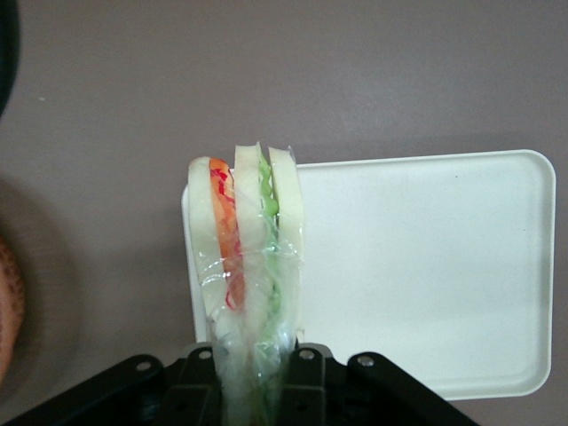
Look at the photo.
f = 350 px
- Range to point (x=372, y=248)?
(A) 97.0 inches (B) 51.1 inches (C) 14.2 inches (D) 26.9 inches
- C
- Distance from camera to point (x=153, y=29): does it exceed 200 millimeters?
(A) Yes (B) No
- A
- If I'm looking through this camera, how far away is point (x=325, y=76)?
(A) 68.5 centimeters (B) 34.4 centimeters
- B
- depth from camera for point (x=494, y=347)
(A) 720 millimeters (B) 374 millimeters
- B
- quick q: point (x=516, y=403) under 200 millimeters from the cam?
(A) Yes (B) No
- B
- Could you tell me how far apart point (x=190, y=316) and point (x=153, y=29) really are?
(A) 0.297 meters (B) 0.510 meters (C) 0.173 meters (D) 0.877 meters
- A
